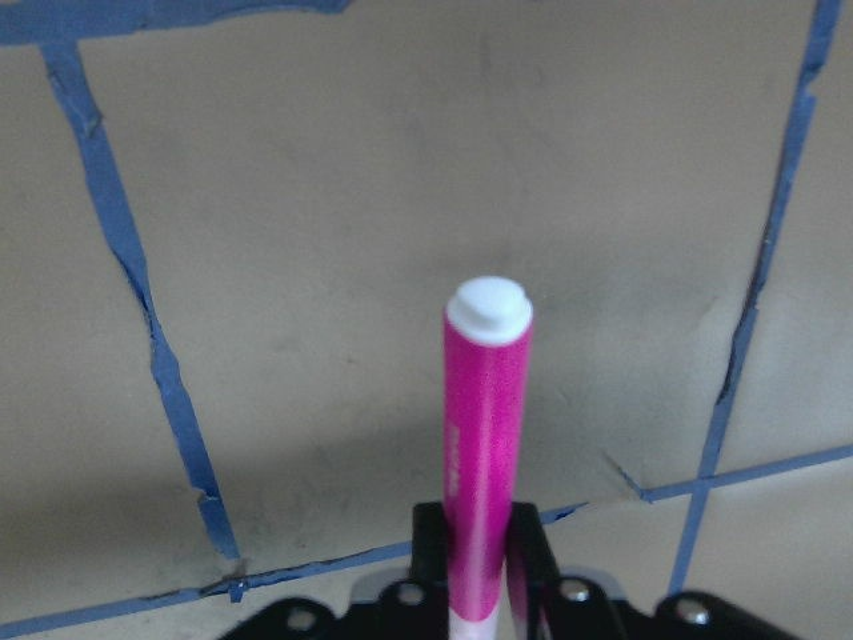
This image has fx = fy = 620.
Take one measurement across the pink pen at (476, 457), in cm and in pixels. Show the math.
Actual span ≈ 1.4 cm
Endpoints: (445, 456), (516, 460)
Span in the image = √((516 - 445)² + (460 - 456)²) = 71 px
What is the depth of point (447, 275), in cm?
22.8
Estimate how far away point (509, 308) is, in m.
0.095
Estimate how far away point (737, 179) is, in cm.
23.4
